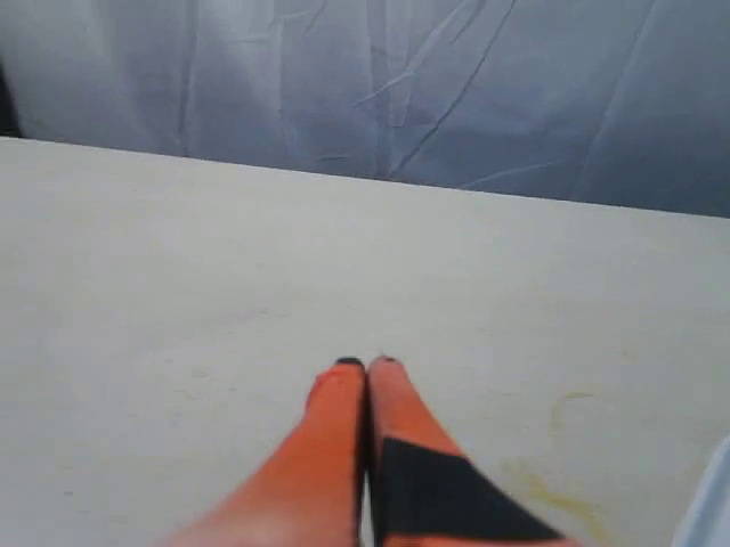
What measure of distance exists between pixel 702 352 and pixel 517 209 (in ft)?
0.74

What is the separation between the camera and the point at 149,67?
2.121 ft

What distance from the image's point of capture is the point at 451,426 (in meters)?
0.40

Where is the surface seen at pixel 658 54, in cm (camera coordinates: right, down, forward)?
(33.2, -21.9, 63.9)

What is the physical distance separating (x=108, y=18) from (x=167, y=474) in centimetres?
49.2

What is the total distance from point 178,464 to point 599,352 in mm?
339

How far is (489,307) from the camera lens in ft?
1.62

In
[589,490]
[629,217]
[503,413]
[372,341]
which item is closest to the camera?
[589,490]

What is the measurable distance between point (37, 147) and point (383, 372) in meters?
0.57

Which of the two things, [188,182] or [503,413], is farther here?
[188,182]

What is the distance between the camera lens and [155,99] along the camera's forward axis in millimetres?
672

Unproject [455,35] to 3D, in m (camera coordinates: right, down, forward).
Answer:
(0.103, -0.238, 0.633)

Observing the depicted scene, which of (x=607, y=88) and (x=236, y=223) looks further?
(x=607, y=88)

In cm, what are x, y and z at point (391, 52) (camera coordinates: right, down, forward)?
(3.2, -22.5, 64.8)

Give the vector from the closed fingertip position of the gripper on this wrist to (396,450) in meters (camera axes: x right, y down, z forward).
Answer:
(0.003, -0.003, -0.039)

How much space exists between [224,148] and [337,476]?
2.265ft

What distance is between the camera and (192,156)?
0.72 m

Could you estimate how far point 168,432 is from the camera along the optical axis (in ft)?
1.18

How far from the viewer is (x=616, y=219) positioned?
64.2cm

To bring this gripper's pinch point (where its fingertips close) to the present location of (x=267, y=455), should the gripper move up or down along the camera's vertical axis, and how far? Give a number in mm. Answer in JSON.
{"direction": "down", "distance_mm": 99}

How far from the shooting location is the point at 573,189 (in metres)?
0.76

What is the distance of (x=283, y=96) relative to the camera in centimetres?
68.1

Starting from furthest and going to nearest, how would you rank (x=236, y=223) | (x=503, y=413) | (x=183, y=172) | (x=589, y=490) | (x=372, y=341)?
(x=183, y=172) → (x=236, y=223) → (x=372, y=341) → (x=503, y=413) → (x=589, y=490)

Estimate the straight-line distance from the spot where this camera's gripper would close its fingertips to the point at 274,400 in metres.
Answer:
0.28

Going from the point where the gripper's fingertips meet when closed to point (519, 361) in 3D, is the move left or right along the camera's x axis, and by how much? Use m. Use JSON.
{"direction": "right", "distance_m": 0.123}

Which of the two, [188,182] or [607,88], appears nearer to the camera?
[188,182]

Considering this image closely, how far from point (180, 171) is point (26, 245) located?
16.1 centimetres
